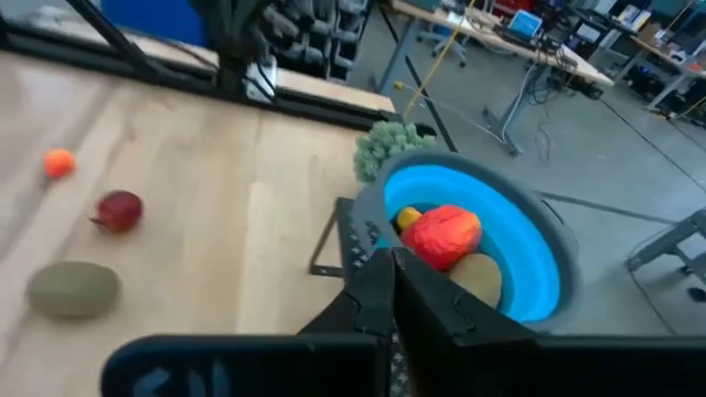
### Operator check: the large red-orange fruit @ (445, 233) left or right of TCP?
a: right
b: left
a: right

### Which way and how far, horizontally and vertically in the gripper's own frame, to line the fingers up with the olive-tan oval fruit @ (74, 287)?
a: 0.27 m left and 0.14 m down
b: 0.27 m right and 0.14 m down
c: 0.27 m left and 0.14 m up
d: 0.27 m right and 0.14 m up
a: 0.27 m left and 0.14 m down

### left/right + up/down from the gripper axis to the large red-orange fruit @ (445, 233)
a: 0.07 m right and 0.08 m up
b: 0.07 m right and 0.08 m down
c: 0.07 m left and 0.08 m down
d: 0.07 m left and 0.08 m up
b: 0.07 m right and 0.08 m down

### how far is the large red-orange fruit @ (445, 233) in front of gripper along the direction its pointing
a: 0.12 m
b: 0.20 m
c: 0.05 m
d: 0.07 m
b: 0.20 m

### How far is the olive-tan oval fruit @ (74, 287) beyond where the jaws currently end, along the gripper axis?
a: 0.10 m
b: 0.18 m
b: 0.18 m

